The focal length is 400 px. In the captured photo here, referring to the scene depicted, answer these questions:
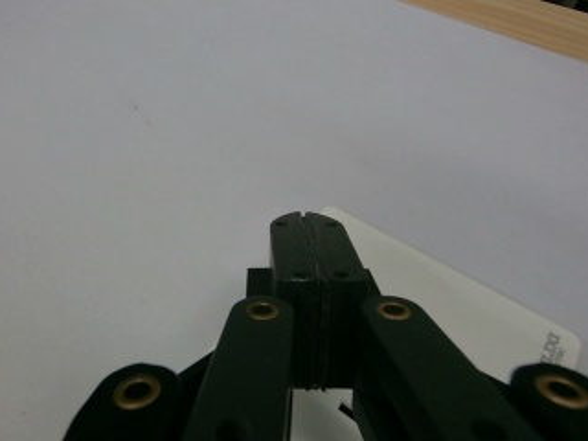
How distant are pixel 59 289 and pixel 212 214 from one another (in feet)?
0.215

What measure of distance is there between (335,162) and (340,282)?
11.3cm

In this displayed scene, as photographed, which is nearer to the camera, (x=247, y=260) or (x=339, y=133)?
(x=247, y=260)

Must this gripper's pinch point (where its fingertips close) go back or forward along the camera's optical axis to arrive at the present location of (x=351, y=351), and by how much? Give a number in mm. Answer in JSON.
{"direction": "back", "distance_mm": 35}

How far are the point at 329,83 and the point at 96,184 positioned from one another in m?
0.130

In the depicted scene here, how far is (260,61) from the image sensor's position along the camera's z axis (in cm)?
23.0

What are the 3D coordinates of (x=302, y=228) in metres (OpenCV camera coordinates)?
(0.002, 0.002, 0.108)

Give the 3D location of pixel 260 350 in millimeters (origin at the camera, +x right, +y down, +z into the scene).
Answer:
(-5, 20, 61)

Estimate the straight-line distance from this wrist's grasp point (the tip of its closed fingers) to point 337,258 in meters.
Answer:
0.026

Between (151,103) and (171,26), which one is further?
(171,26)

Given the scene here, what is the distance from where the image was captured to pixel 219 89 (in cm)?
21.6

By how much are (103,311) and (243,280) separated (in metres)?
0.052

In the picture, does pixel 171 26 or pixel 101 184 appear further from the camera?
pixel 171 26

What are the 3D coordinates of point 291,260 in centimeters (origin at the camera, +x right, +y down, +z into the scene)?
(-0.1, 0.9, 8.7)

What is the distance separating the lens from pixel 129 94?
214mm

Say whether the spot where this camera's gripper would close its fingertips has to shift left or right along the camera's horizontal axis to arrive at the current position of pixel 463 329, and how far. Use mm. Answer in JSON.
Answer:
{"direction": "right", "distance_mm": 46}

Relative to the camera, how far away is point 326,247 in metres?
0.093

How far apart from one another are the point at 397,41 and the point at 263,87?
0.088 metres

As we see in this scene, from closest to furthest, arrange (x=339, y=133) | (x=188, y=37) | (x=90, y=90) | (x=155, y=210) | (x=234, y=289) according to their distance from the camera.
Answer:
(x=234, y=289) < (x=155, y=210) < (x=339, y=133) < (x=90, y=90) < (x=188, y=37)

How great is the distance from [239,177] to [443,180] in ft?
0.294

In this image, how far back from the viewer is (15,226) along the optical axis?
163mm

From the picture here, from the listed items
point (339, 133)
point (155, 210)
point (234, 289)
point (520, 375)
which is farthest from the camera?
point (339, 133)

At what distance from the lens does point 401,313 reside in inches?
2.92

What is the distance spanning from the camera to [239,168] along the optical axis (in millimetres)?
183

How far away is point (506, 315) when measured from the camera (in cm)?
11.8

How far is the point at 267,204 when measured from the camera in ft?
0.558

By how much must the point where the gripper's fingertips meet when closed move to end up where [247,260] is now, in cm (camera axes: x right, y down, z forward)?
(-2.0, 0.9, 4.2)
